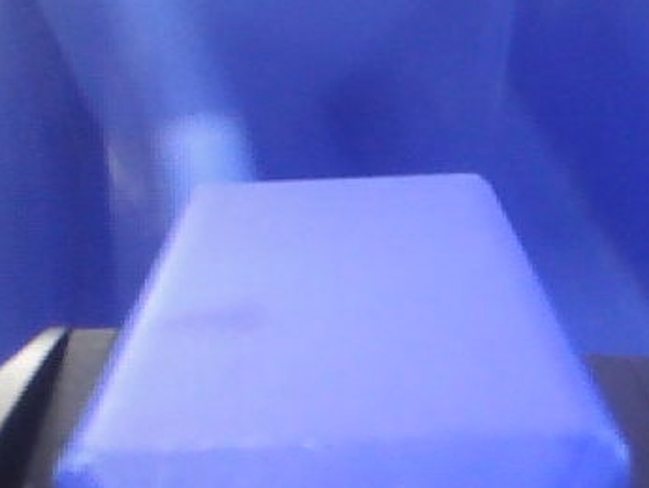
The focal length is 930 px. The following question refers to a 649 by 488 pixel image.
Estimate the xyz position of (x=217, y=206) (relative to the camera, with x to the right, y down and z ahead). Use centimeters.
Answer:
(-1.5, -0.5, 12.7)

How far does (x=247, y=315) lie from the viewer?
0.097 meters

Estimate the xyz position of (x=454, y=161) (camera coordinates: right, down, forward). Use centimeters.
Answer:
(8.5, -5.4, 61.0)

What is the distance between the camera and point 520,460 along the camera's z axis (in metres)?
0.071

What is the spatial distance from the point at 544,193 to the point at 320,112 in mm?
163

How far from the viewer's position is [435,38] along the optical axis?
0.621 metres

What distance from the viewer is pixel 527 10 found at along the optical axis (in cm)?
60.1

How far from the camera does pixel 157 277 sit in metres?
0.107

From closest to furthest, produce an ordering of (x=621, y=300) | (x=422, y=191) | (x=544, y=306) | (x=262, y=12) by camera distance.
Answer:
(x=544, y=306), (x=422, y=191), (x=621, y=300), (x=262, y=12)

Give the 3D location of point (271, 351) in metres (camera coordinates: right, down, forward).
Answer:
(-0.005, 0.010, 0.090)

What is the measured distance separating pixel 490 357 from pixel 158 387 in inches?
1.19

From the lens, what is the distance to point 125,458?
0.073 meters

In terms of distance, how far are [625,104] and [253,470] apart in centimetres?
47.1

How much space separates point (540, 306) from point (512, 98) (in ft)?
1.859

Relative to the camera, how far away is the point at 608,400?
0.101 metres

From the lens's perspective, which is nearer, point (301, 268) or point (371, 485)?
point (371, 485)

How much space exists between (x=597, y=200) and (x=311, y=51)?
20.5cm

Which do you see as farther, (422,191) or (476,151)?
(476,151)

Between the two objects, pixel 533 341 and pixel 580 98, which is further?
pixel 580 98

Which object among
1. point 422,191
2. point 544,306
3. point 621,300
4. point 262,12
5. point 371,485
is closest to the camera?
point 371,485

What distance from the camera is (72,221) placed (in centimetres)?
51.9

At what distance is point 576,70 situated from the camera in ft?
1.799
